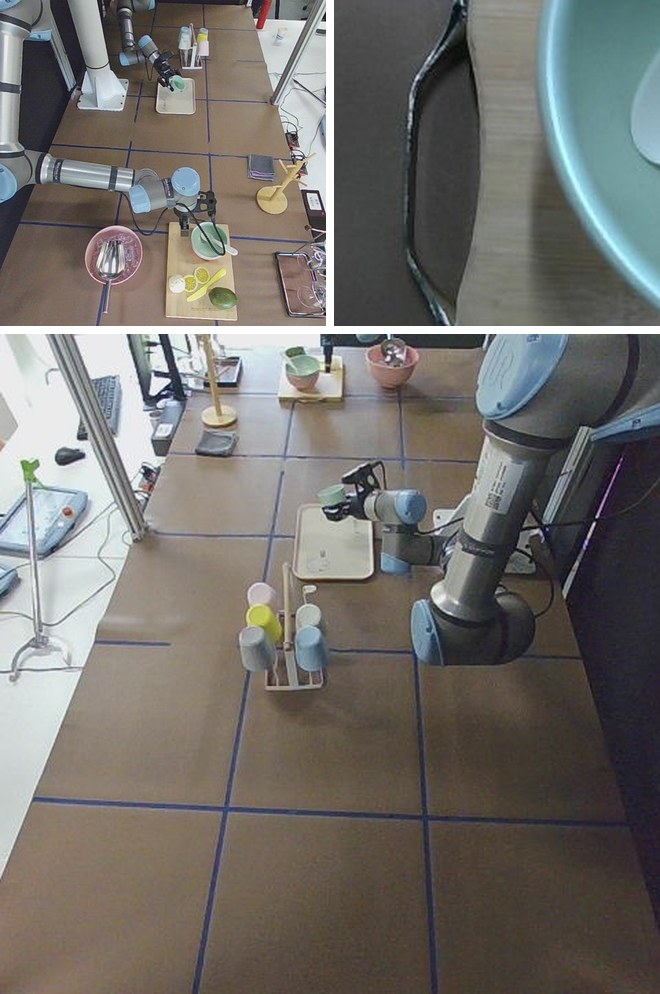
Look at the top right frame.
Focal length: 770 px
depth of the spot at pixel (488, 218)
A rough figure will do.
24 cm from the camera.
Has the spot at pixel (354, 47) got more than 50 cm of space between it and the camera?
no
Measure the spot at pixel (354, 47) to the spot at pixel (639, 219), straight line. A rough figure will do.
About 12 cm.
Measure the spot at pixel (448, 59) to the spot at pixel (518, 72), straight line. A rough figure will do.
It comes to 3 cm.
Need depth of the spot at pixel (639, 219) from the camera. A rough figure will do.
Close to 19 cm.
